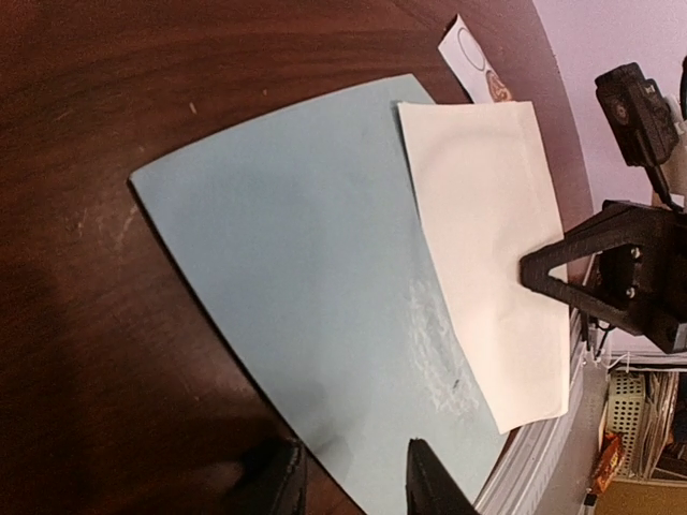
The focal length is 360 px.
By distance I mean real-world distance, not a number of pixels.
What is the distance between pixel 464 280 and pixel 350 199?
0.237ft

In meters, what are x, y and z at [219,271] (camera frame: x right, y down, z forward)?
(-0.033, 0.001, 0.086)

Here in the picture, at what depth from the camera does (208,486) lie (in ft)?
0.26

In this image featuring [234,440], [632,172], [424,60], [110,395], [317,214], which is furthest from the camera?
[632,172]

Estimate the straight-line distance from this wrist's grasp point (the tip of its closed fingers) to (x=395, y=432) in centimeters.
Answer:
3.9

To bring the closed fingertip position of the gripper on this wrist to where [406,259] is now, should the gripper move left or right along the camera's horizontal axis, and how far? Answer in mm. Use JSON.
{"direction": "right", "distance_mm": 19}

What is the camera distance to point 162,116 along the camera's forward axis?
7.6 centimetres

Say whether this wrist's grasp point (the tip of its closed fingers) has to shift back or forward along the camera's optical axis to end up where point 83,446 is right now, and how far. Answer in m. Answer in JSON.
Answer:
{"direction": "back", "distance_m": 0.035}

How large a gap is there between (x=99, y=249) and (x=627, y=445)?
0.92 meters

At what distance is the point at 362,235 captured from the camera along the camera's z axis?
12.1 cm

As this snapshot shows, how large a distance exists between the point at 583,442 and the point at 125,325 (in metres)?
0.59

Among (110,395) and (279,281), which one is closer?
(110,395)

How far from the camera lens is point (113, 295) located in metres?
0.07

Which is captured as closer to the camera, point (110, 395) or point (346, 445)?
point (110, 395)

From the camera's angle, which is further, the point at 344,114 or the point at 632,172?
the point at 632,172

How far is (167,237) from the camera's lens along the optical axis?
0.08m

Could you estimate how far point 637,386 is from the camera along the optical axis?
0.56 meters

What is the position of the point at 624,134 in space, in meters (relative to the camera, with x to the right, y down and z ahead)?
(0.147, -0.073, 0.149)

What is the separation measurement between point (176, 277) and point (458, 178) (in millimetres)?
125

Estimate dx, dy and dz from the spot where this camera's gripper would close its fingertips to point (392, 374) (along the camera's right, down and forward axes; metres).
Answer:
(0.013, -0.014, 0.035)

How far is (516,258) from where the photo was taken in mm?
171

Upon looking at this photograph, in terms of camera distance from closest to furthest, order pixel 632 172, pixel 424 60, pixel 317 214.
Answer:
pixel 317 214
pixel 424 60
pixel 632 172

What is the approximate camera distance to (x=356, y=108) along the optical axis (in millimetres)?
124

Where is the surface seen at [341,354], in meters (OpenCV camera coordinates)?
(-0.004, 0.027, 0.112)

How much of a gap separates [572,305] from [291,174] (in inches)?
6.12

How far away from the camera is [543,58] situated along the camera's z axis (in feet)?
1.28

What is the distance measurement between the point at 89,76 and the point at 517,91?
0.32 metres
